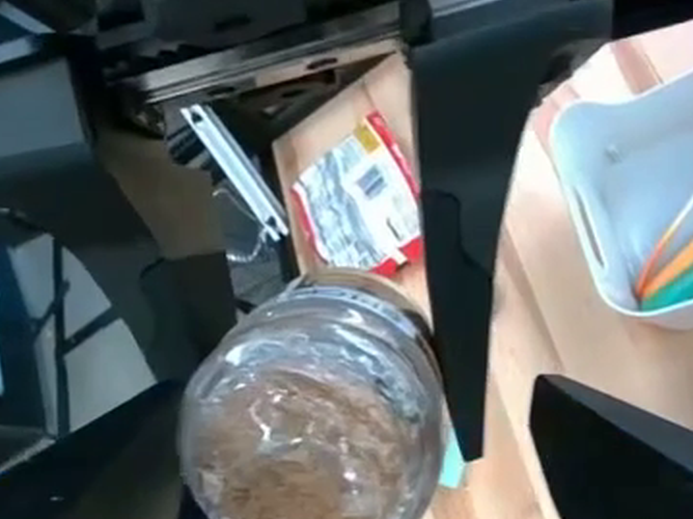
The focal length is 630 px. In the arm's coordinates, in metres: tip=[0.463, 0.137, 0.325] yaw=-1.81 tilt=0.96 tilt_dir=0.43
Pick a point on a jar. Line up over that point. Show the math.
Jar: pixel (311, 406)
Going straight down, the gripper lands at: (373, 408)
Gap right in the image ≈ 0.008 m (measured in the arm's xy plane; from this camera angle, the point appears left of the landing spot)
Gap up in the image ≈ -0.003 m
Image right, in the arm's axes = (cos(yaw), sin(yaw)) = (cos(-1.81), sin(-1.81)) = (-0.237, -0.972)
Image up, in the arm's axes = (-sin(yaw), cos(yaw)) = (0.972, -0.237)
Move = gap right × image right + gap up × image up = 0.008 × (-0.237, -0.972) + (-0.003) × (0.972, -0.237) = (-0.005, -0.007) m
Target = tip + move = (0.463, 0.137) + (-0.005, -0.007) = (0.458, 0.130) m
Distance to move = √((-0.005)² + (-0.007)²) = 0.009 m
Already lined up (within 0.02 m)? 0.009 < 0.02, so yes
